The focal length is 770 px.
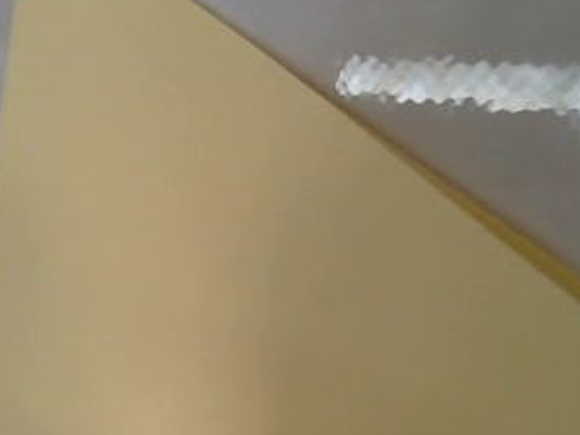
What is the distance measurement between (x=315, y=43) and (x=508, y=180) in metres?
0.022

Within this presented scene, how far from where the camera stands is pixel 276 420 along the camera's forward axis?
0.083 meters

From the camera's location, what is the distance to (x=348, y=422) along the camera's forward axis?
0.077 m

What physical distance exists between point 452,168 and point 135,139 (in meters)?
0.040

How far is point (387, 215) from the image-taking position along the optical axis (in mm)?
70

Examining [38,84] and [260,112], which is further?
[38,84]

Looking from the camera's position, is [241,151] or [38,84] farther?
[38,84]

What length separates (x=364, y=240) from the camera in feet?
0.237

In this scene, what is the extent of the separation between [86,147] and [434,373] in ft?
0.173

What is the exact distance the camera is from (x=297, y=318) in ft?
0.259

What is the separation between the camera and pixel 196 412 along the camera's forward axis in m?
0.092

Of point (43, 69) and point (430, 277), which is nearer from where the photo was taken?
point (430, 277)

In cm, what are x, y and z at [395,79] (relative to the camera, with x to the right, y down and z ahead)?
(0.9, -1.2, 6.8)

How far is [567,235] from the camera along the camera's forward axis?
60 mm

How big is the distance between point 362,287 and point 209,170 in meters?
0.022

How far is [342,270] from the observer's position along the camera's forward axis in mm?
74

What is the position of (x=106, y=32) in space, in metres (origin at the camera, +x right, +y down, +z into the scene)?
(-0.021, -0.021, 0.090)

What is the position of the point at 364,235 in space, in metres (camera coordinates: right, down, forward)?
(0.007, 0.002, 0.072)

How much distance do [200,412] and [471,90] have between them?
0.166 feet

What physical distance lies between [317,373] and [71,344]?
1.75 inches

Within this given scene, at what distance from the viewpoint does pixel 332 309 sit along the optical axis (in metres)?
0.076
